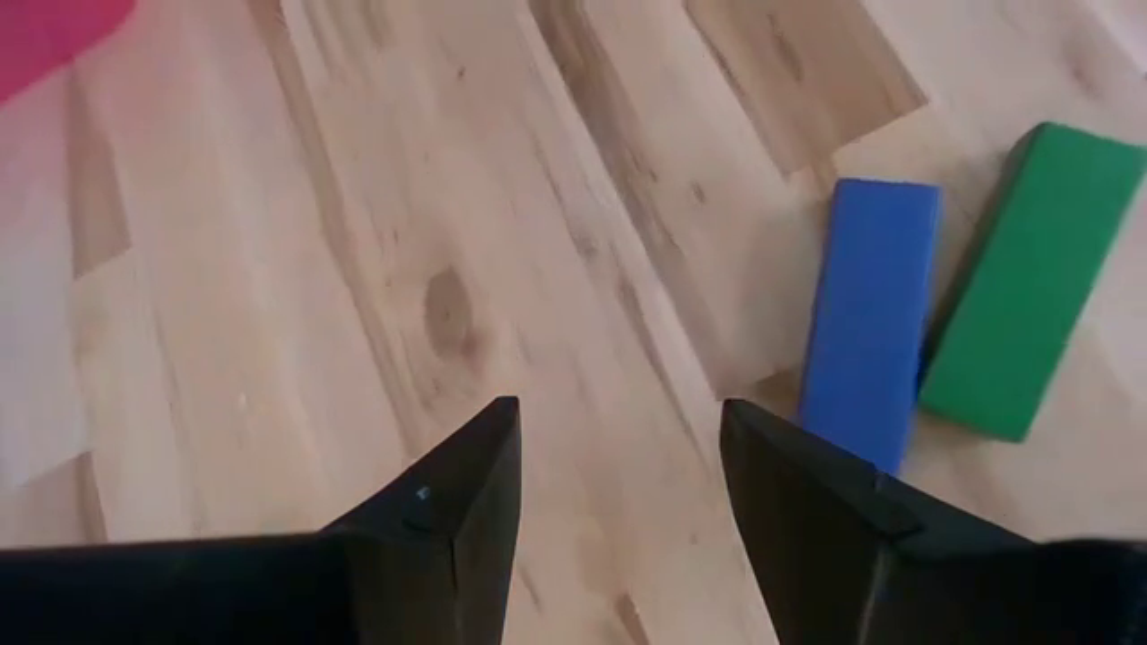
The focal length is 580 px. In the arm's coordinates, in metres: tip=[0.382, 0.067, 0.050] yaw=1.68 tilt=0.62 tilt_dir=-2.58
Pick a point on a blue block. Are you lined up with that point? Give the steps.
Blue block: at (862, 361)
Where the gripper would land, going straight down: (684, 425)
Error right in the picture ≈ 0.045 m
Error up in the picture ≈ 0.014 m
Picture right, in the arm's axes = (cos(yaw), sin(yaw)) = (cos(1.68), sin(1.68)) = (-0.109, 0.994)
Picture up, in the arm's axes = (-sin(yaw), cos(yaw)) = (-0.994, -0.109)
Move = error right * picture right + error up * picture up = 0.045 * (-0.109, 0.994) + 0.014 * (-0.994, -0.109) = (-0.019, 0.043) m
New position = tip + move = (0.382, 0.067) + (-0.019, 0.043) = (0.363, 0.110) m
Distance to move = sqrt((-0.019)^2 + 0.043^2) = 0.047 m
Lined up (within 0.02 m)? 0.047 >= 0.02, so no
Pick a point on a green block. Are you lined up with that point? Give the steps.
Green block: at (1069, 187)
Where the gripper would land, going straight down: (684, 425)
Error right in the picture ≈ 0.092 m
Error up in the picture ≈ 0.053 m
Picture right, in the arm's axes = (cos(yaw), sin(yaw)) = (cos(1.68), sin(1.68)) = (-0.109, 0.994)
Picture up, in the arm's axes = (-sin(yaw), cos(yaw)) = (-0.994, -0.109)
Move = error right * picture right + error up * picture up = 0.092 * (-0.109, 0.994) + 0.053 * (-0.994, -0.109) = (-0.063, 0.086) m
New position = tip + move = (0.382, 0.067) + (-0.063, 0.086) = (0.319, 0.153) m
Distance to move = sqrt((-0.063)^2 + 0.086^2) = 0.107 m
Lined up (within 0.02 m)? 0.107 >= 0.02, so no
